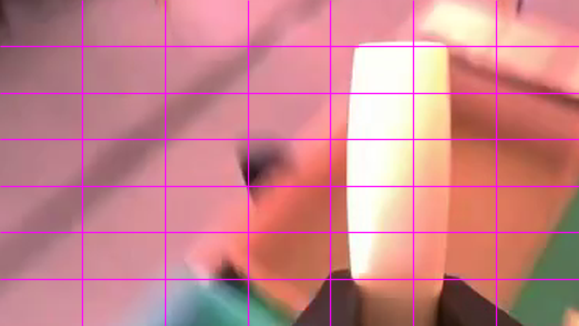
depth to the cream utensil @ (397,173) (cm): 9
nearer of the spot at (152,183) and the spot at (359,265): spot at (359,265)
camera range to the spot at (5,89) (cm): 215
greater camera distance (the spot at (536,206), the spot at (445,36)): spot at (445,36)
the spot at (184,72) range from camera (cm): 203
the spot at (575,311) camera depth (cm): 34
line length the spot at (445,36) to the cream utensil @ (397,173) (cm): 52
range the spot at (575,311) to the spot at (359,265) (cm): 33
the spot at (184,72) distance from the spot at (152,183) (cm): 53
